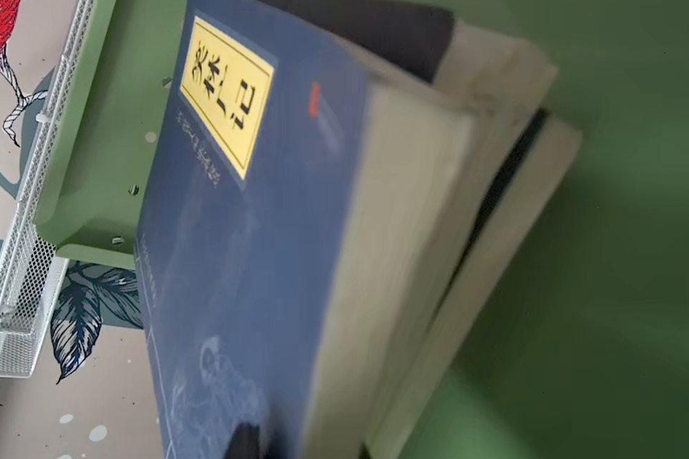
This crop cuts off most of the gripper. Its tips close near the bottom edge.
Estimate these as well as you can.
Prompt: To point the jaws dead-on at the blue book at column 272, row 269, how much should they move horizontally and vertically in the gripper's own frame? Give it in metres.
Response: left: 0.006 m / up: 0.026 m

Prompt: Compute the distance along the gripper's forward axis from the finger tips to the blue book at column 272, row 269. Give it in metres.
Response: 0.020 m

